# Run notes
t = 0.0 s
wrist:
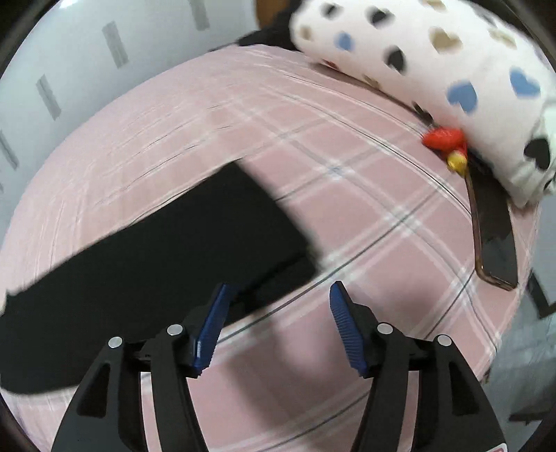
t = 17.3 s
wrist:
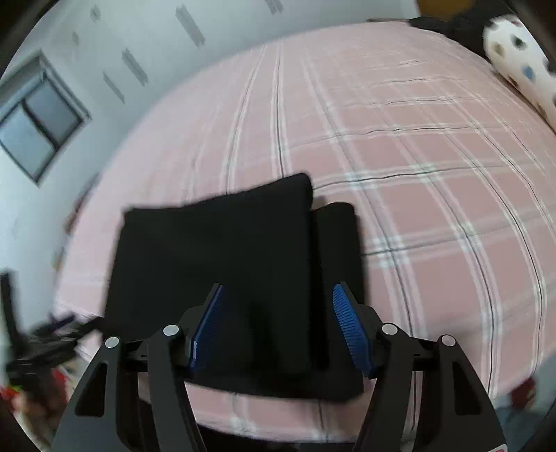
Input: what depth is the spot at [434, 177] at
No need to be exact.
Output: 19 cm
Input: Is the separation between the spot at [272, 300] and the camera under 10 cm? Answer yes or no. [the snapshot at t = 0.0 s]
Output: No
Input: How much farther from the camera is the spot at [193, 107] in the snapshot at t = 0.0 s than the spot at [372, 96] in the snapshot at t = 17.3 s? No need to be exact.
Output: 12 cm
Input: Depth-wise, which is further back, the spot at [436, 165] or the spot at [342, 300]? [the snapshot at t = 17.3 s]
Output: The spot at [436, 165]
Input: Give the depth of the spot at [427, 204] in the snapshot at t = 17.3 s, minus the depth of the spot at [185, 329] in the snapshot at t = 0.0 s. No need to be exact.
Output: 10 cm
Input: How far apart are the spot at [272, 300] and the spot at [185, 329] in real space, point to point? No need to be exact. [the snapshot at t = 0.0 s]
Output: 10 cm
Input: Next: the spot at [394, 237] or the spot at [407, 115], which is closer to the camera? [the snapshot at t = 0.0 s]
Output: The spot at [394, 237]
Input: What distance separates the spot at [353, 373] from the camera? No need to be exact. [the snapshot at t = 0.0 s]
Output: 13 cm
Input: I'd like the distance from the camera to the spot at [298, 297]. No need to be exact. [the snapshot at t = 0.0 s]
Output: 17 cm
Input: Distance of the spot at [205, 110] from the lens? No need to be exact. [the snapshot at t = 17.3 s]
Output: 53 cm
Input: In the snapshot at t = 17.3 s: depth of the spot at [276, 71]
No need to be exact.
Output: 51 cm
